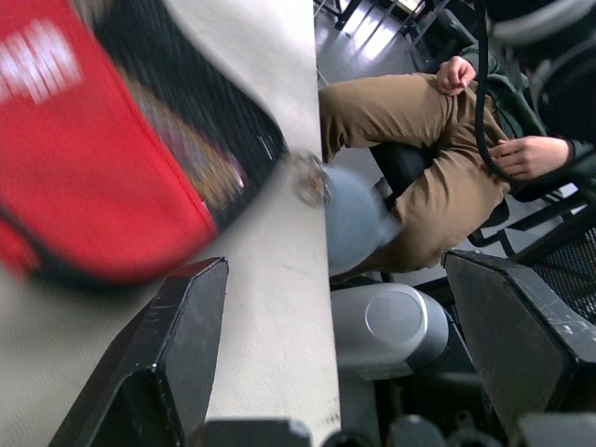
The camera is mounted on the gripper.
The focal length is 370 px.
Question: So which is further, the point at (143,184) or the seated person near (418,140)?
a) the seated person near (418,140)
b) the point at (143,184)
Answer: a

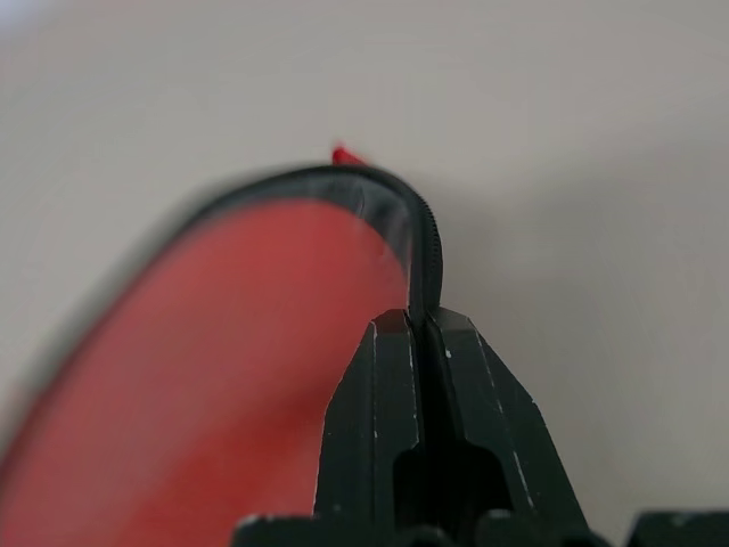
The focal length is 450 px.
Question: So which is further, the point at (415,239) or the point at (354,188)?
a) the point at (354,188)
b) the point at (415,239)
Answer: a

